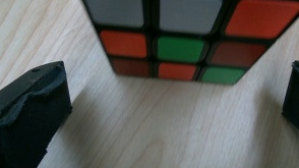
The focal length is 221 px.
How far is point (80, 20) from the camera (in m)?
0.113
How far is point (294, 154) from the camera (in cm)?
8.7
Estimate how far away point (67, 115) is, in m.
0.093
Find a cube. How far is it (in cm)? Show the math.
Pixel: (189, 14)
Edges: (91, 18), (296, 18)
Apparent span = 296 − 91 = 205 px
Physical span ≈ 5.1 cm
Distance from the camera = focal length × physical span ÷ apparent span = 221 × 5.1 ÷ 205 = 5.5 cm
